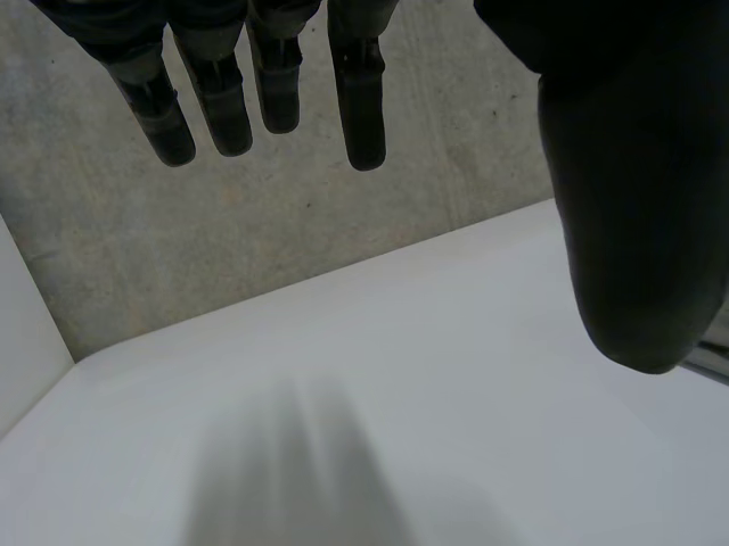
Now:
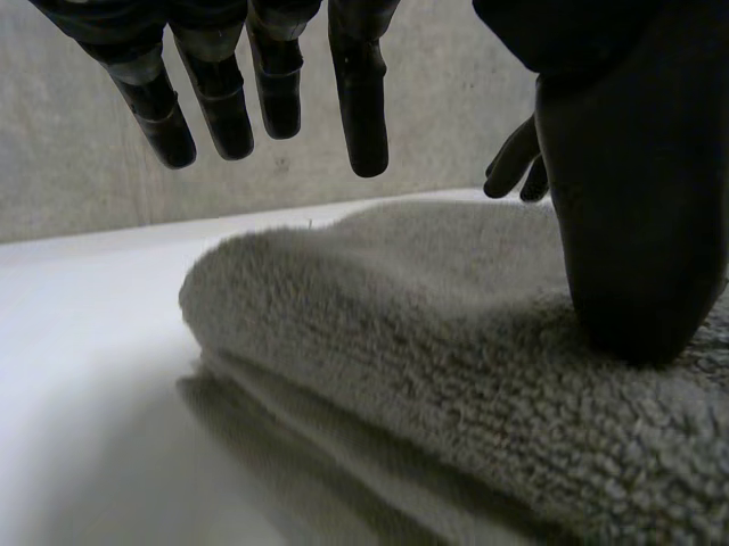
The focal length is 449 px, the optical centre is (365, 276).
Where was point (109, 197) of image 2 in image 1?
[427, 208]
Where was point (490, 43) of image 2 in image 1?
out of view
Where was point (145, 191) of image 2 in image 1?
[453, 198]
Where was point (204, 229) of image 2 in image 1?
[518, 222]
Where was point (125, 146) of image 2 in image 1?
[435, 160]
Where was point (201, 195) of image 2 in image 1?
[497, 191]
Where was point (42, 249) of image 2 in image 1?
[402, 261]
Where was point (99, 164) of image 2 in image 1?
[418, 181]
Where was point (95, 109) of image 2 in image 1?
[411, 134]
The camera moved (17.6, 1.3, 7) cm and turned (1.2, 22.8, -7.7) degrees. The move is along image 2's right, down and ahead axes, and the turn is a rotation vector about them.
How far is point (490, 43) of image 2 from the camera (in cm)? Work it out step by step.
In image 1: out of view, so can't triangulate
Depth ≈ 90.8 cm
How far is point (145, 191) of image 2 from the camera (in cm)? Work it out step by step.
In image 1: (453, 198)
Lens distortion: small
Without the rotation = (453, 198) rotated by (-1.2, -22.8, 7.7) degrees = (282, 208)
Shift in x = 282 − 145 = 137 px
Pixels from centre = 282 − 365 = -83 px
Depth = (focal length × move right − pixels from centre × move ahead) ÷ shift = (449 × 17.6 − (-83) × 7) ÷ 137 = (7902.4 − (-581)) ÷ 137 = 8483.4 ÷ 137 = 61.9 cm
